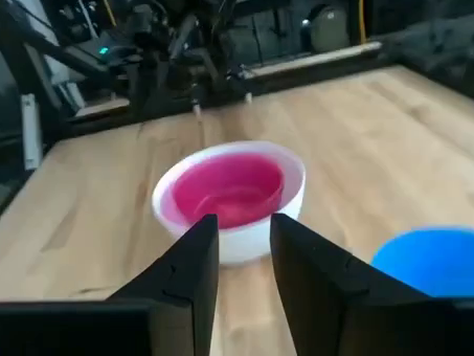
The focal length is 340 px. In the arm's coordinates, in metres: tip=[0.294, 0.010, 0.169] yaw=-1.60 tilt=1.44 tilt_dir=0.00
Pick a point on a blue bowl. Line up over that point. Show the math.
Blue bowl: at (456, 262)
Going straight down, the gripper lands: below the image
Error right in the image ≈ 0.151 m
Error up in the image ≈ 0.109 m
Image right, in the arm's axes = (cos(yaw), sin(yaw)) = (cos(-1.60), sin(-1.60)) = (-0.029, -1.000)
Image up, in the arm's axes = (-sin(yaw), cos(yaw)) = (1.000, -0.029)
Move = error right * image right + error up * image up = 0.151 * (-0.029, -1.000) + 0.109 * (1.000, -0.029) = (0.105, -0.154) m
Goal = tip + move = (0.294, 0.010) + (0.105, -0.154) = (0.399, -0.144) m
Length of the move = sqrt(0.105^2 + (-0.154)^2) = 0.186 m
Lined up before moving (within 0.02 m)? 0.186 >= 0.02, so no
